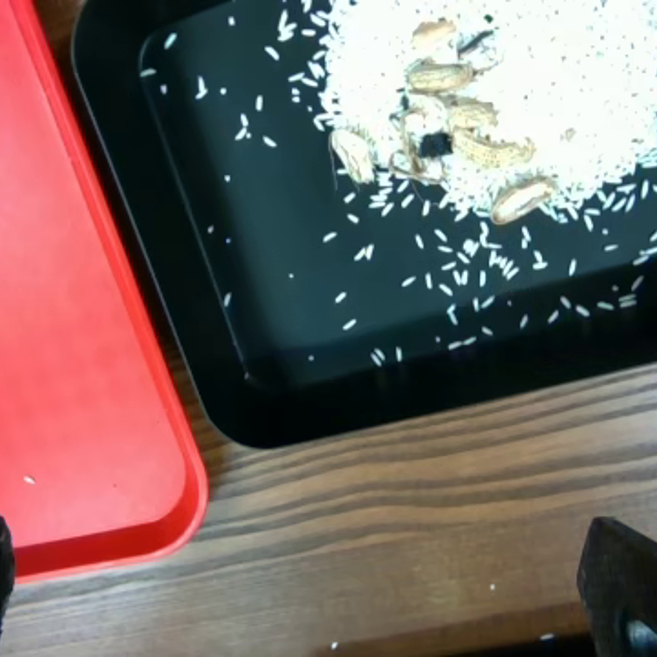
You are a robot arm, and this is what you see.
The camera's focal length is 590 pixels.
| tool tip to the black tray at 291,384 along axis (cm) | 17.1 |
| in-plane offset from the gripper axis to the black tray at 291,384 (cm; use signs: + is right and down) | (-0.3, 7.0) |
